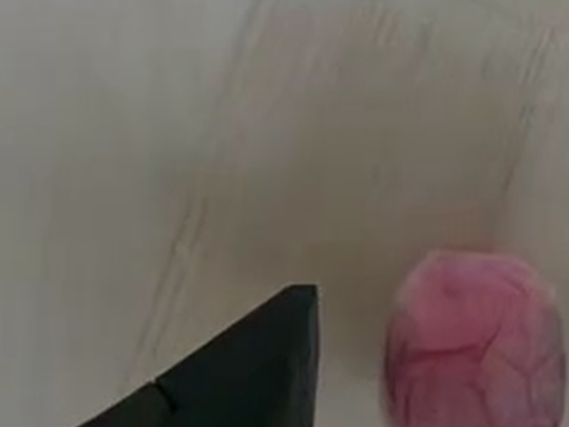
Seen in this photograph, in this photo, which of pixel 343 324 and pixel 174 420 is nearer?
pixel 174 420

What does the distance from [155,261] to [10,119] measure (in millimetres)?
29

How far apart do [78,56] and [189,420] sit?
2.59 inches

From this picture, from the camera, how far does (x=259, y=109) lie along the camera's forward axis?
0.380 ft

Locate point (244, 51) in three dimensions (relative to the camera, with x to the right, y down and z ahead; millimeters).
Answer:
(-6, -24, 114)

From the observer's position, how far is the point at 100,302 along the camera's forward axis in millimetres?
122

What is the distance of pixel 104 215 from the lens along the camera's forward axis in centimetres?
12.0

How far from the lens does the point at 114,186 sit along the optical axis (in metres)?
0.119

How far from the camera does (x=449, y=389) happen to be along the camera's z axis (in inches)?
3.99

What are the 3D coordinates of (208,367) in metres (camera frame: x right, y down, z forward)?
(-0.007, 0.015, 0.080)

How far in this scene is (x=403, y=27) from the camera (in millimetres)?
113

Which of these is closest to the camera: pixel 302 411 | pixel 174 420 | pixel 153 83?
pixel 174 420

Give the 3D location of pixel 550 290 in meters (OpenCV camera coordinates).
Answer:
(0.041, 0.012, 0.117)

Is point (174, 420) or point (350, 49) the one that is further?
point (350, 49)

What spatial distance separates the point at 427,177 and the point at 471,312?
23 mm

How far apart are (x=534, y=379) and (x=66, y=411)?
71mm

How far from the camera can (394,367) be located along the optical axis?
0.347 ft

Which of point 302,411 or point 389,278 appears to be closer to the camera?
point 302,411

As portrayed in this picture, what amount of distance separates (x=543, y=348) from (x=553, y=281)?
0.72 inches

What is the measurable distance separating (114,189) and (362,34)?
0.142 ft

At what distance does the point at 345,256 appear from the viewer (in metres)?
0.119

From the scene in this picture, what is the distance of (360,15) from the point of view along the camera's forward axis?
0.369 feet

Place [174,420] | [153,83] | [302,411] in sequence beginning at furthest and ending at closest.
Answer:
[153,83], [302,411], [174,420]
